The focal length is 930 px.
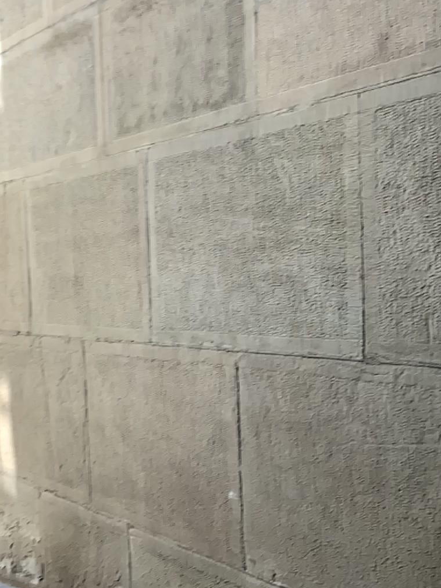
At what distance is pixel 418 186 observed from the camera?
292 cm

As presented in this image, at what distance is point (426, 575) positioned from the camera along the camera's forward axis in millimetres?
2943

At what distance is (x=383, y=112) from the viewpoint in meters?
3.02

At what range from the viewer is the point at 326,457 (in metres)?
3.32

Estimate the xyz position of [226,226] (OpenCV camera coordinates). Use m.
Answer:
(0.02, -0.27, 3.73)

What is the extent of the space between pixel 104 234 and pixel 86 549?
5.50 feet

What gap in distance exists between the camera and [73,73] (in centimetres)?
480

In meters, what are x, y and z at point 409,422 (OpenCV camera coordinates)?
(0.61, 0.41, 2.99)

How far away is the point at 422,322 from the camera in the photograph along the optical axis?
293 centimetres

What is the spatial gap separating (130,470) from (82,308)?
882 mm

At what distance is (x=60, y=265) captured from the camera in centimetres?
498

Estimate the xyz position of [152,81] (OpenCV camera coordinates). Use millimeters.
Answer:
(-304, -939, 4170)

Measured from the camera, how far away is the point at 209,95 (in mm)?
3812

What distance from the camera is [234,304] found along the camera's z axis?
3709 millimetres
